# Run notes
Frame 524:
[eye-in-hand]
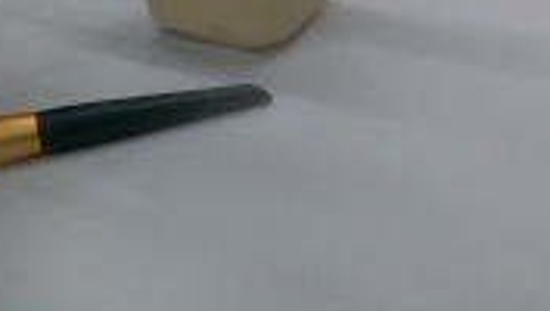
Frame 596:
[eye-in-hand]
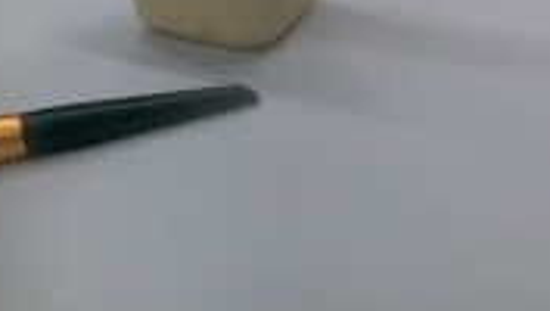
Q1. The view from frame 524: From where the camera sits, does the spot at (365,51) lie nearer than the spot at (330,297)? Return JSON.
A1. {"result": false}

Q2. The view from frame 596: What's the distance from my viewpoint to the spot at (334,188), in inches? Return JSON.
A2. {"result_in": 10}

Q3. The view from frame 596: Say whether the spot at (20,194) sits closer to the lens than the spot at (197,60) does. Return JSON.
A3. {"result": true}

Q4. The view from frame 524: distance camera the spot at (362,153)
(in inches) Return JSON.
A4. {"result_in": 10}

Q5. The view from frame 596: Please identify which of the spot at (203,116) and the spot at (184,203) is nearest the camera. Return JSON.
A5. {"result": "spot at (184,203)"}

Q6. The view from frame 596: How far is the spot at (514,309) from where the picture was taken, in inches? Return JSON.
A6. {"result_in": 8}

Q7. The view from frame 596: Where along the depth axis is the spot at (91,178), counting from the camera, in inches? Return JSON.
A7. {"result_in": 10}

